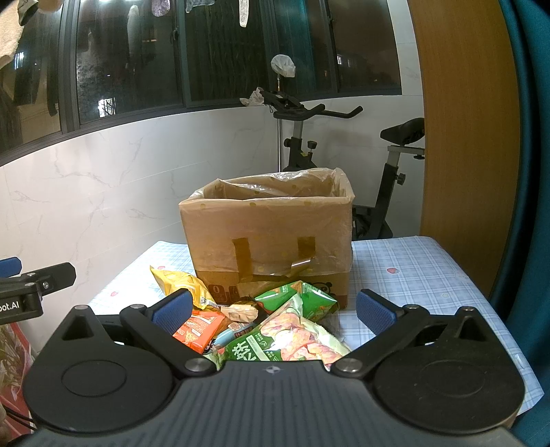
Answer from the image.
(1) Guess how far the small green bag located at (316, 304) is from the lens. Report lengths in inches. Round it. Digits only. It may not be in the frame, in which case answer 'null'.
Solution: 14
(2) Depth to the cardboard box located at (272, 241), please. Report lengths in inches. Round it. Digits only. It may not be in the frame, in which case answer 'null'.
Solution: 16
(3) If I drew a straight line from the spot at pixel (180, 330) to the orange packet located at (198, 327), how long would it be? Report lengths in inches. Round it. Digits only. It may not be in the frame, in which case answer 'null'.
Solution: 1
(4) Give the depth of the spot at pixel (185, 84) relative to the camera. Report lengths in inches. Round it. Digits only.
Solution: 52
